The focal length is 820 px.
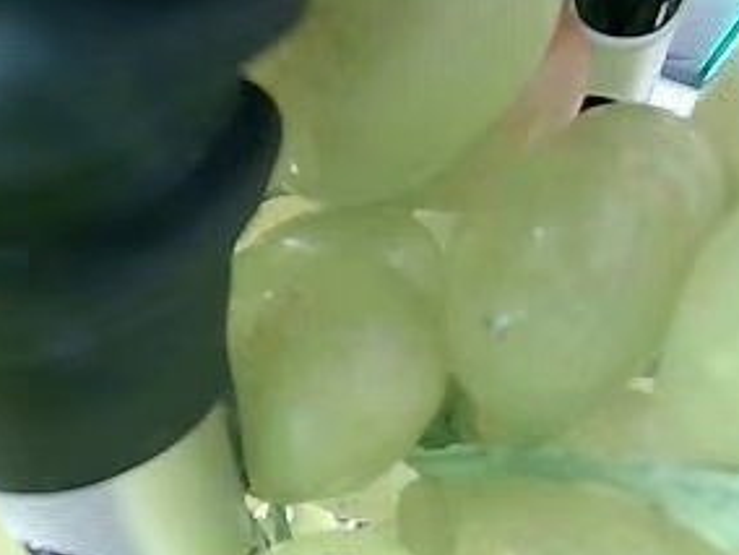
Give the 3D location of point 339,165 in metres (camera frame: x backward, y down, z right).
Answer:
(-0.088, -0.011, -0.003)

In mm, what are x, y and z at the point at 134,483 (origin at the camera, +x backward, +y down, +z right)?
(-80, 21, -24)

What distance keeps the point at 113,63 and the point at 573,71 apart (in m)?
0.069

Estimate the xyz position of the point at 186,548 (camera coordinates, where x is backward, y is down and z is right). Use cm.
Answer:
(-8.8, 3.0, -2.0)

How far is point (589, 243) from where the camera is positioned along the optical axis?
0.086 metres

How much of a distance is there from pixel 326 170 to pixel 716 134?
0.148 ft

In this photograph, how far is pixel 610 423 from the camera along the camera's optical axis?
0.091 meters

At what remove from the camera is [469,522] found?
92 mm

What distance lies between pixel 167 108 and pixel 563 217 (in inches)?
1.77

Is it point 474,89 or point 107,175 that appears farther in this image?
point 474,89

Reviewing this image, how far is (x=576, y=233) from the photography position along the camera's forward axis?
0.087 m

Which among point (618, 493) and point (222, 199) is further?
point (618, 493)

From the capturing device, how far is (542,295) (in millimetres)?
88

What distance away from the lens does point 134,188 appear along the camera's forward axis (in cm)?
6.1

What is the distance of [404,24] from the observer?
8.0 centimetres

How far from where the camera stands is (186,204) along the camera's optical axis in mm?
65

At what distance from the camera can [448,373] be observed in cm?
9.7

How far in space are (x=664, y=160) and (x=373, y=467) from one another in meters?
0.044

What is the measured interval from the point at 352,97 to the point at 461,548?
0.050 meters

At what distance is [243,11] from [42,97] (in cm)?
1.6

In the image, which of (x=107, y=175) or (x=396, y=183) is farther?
(x=396, y=183)
